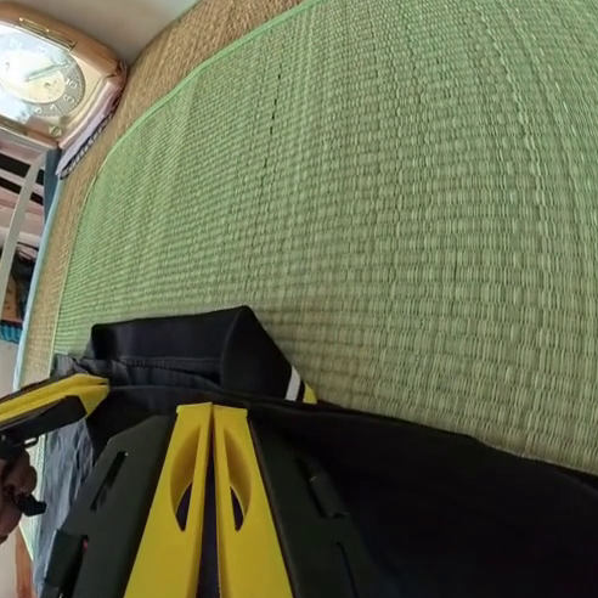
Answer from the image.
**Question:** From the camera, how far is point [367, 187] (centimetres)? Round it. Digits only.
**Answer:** 25

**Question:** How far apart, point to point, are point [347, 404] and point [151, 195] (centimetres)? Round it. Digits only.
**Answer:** 42

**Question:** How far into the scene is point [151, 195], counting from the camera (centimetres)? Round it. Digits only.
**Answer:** 47

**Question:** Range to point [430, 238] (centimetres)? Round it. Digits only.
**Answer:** 21

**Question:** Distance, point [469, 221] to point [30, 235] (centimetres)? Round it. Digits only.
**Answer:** 285

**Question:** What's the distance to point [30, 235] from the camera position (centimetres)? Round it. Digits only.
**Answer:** 211

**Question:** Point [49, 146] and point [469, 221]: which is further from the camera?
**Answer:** point [49, 146]

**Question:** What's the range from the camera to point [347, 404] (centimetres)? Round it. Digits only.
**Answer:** 21

